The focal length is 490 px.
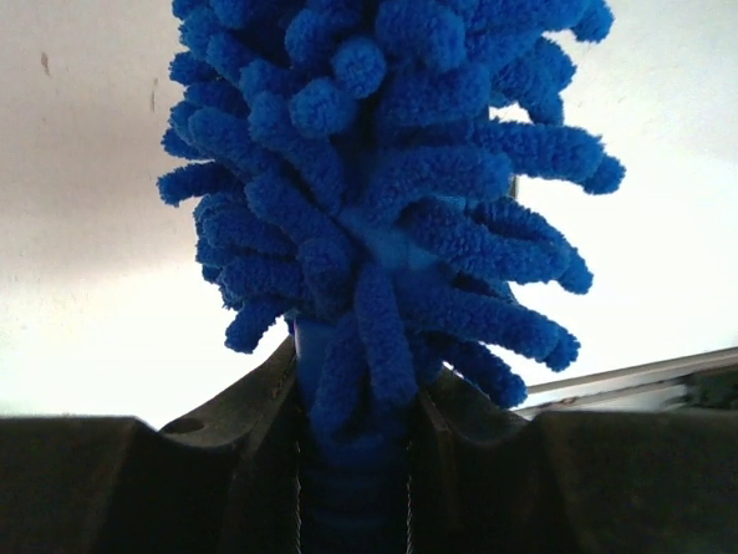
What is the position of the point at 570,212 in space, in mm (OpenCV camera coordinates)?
(147, -47, 359)

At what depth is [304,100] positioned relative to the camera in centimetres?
7.6

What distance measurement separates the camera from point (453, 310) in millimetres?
90

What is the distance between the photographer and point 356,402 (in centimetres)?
9.2

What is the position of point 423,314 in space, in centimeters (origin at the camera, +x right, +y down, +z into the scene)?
(1.0, 0.7, 9.2)

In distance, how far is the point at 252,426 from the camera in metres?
0.074

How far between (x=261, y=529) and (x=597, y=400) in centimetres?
38.8

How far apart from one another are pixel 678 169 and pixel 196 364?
0.382m

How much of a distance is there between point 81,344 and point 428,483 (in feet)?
0.892

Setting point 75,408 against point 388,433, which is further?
point 75,408

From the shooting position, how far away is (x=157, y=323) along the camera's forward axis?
0.293 m

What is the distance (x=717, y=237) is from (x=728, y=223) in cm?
1.5

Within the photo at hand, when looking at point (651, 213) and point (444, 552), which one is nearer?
point (444, 552)

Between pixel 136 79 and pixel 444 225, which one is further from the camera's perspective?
pixel 136 79

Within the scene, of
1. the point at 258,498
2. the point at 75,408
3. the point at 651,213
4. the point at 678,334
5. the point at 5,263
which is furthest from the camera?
the point at 678,334

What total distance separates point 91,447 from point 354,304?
62 mm

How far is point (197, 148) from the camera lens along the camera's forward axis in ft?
0.314

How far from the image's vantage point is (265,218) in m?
0.088

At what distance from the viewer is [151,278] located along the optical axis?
289mm

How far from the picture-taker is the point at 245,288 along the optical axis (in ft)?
0.322

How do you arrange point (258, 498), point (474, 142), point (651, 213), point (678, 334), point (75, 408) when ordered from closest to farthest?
point (258, 498) < point (474, 142) < point (75, 408) < point (651, 213) < point (678, 334)

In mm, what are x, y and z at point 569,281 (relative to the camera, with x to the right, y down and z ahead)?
(35, 1, 87)

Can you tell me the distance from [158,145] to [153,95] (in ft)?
0.091
